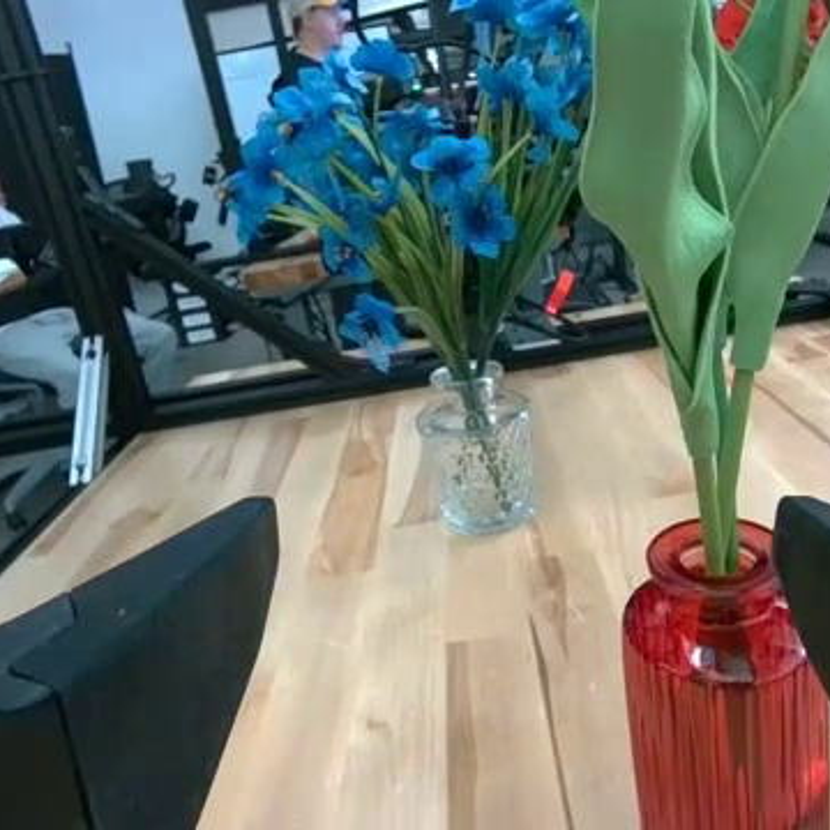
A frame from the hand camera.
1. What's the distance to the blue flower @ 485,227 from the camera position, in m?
0.346
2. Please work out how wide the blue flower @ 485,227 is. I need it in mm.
28
